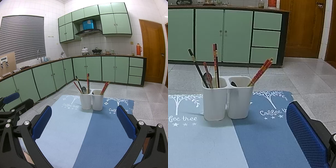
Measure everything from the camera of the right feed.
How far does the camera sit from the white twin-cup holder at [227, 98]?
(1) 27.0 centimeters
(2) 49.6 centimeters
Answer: (2)
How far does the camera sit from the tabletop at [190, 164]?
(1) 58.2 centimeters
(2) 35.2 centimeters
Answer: (2)
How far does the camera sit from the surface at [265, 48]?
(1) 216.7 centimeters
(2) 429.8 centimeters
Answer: (1)
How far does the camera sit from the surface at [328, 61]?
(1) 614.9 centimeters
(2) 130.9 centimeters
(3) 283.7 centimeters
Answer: (3)
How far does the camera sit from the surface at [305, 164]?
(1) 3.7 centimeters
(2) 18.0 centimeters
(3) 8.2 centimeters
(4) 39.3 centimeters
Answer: (4)
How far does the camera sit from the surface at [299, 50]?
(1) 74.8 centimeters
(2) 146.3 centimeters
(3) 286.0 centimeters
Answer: (3)
